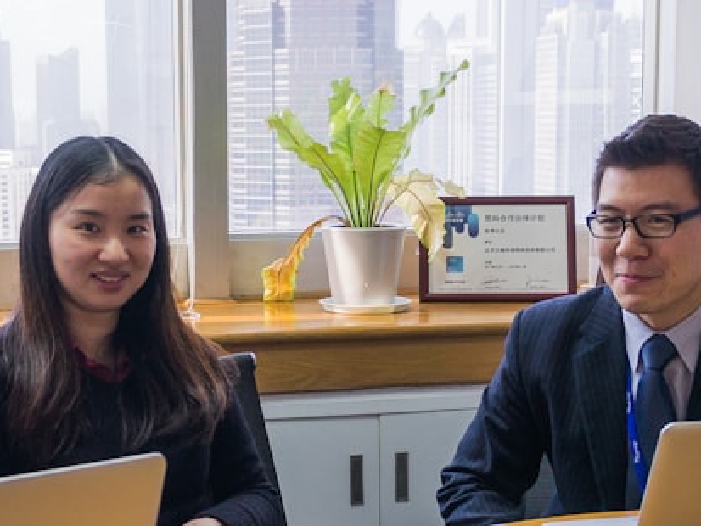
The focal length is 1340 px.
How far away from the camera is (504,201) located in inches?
123

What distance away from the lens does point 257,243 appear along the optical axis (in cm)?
314

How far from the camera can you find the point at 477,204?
3.11 metres

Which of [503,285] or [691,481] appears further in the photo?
[503,285]

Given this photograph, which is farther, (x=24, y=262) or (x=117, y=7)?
(x=117, y=7)

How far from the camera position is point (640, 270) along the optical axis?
6.84 feet

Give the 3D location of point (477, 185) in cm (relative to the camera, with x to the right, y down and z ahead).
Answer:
(32, -19, 335)

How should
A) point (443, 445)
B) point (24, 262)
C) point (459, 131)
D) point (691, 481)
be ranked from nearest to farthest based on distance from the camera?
point (691, 481)
point (24, 262)
point (443, 445)
point (459, 131)

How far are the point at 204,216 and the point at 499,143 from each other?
79cm

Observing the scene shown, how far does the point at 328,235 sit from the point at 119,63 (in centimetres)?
62

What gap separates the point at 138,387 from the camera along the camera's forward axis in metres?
2.07

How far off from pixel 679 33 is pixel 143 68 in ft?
4.24

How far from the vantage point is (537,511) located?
2.23m

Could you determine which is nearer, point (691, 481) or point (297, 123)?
point (691, 481)

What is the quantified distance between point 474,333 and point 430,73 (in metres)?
0.78

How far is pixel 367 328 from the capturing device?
273 cm

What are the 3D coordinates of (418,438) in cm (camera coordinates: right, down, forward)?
(14, 37, 279)

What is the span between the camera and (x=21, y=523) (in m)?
1.08

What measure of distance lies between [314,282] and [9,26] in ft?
2.99

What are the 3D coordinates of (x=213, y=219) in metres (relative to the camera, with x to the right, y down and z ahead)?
(-0.32, -0.10, 3.07)

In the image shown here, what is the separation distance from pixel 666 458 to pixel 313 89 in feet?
6.33

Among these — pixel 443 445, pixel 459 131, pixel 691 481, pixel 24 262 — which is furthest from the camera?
pixel 459 131

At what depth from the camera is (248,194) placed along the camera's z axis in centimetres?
315
